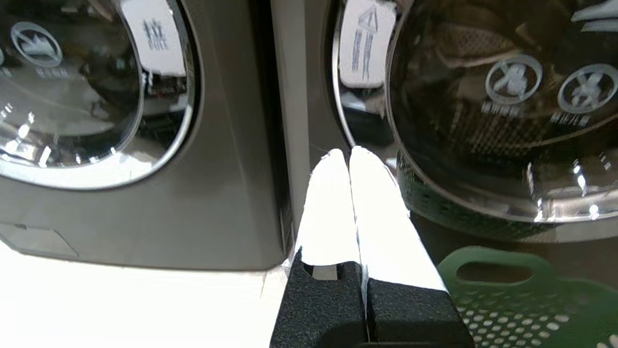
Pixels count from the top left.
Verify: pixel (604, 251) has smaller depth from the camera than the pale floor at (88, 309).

Yep

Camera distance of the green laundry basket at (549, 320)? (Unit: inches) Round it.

23 in

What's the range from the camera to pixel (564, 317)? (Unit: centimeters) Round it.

57 cm

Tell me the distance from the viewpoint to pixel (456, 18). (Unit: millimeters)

362 mm

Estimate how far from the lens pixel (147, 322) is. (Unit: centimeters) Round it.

80 cm

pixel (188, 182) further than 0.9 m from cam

Nope

